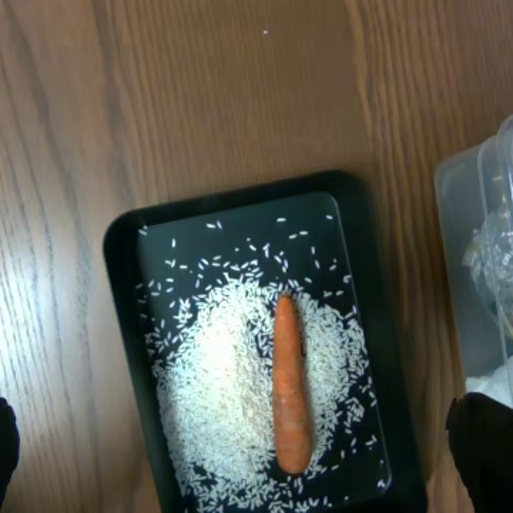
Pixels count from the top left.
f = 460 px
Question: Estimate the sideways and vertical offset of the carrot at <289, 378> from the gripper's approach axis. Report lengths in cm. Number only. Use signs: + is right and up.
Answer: (+4, -16)

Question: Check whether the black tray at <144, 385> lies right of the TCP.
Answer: no

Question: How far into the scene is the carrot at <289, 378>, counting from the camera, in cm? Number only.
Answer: 35

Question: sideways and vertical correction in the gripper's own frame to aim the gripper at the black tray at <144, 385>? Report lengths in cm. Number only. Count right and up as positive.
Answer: (-6, -17)

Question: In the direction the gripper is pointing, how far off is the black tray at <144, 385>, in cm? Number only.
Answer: 20

